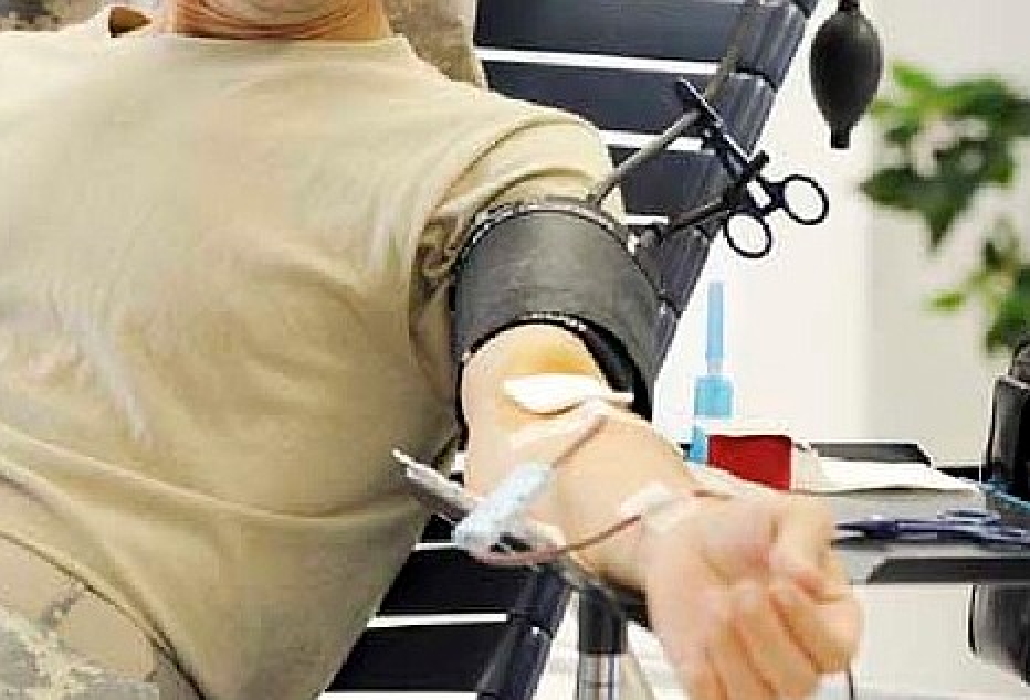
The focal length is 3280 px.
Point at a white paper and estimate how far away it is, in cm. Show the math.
Location: (869, 475)
Opposite edges: (794, 473), (975, 486)
Apparent span = sqrt((975 - 794)^2 + (486 - 473)^2) = 181 px
True span ≈ 17.0 cm
Distance = focal length * true span / apparent span = 3280 * 17.0 / 181 = 308.1 cm
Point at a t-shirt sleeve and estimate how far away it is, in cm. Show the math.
Location: (482, 191)
Opposite edges: (412, 338), (571, 118)
Apparent span = sqrt((571 - 412)^2 + (338 - 118)^2) = 271 px
True span ≈ 20.6 cm
Distance = focal length * true span / apparent span = 3280 * 20.6 / 271 = 249.3 cm
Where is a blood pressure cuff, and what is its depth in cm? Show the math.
Location: (560, 288)
Opposite edges: (469, 241), (655, 334)
Apparent span = sqrt((655 - 469)^2 + (334 - 241)^2) = 208 px
True span ≈ 14.8 cm
Distance = focal length * true span / apparent span = 3280 * 14.8 / 208 = 233.4 cm
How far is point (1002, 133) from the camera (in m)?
2.247
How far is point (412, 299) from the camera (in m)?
2.502
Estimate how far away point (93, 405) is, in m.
2.558
